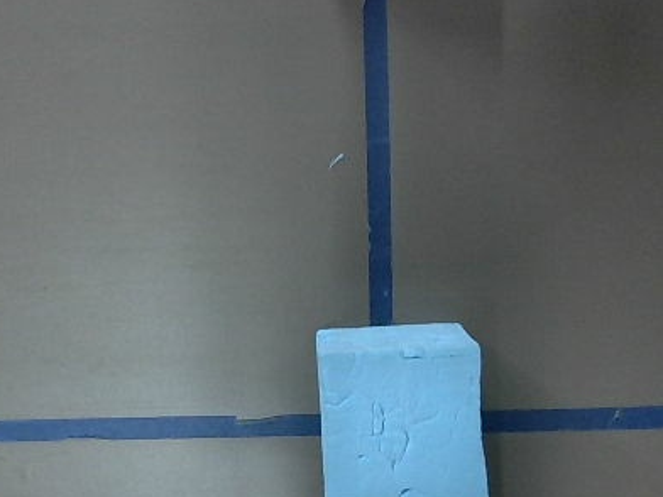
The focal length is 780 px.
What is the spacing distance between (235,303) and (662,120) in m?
0.182

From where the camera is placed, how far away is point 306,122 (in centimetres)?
31.2

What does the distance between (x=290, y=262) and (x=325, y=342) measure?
41mm

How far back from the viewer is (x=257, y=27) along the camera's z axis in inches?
12.21

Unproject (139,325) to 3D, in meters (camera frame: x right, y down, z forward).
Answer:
(-0.079, 0.032, 0.318)

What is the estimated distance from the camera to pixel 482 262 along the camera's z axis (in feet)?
1.033

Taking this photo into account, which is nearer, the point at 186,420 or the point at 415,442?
the point at 415,442

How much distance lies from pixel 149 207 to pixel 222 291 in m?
0.045

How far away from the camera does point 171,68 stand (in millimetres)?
312

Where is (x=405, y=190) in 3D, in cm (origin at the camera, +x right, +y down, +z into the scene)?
(2.9, -2.3, 31.3)

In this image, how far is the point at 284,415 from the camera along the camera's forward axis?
0.320 m

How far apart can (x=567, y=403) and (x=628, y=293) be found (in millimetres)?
50

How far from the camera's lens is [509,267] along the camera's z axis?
31.5cm

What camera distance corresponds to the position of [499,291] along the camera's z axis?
1.035 ft

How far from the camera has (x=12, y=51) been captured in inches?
12.28

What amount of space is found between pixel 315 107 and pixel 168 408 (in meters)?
0.136

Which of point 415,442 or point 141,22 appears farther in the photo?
point 141,22

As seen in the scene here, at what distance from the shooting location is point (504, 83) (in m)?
0.310

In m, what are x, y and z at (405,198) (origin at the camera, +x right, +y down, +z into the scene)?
(0.029, -0.020, 0.313)

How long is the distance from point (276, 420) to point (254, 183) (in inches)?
3.85
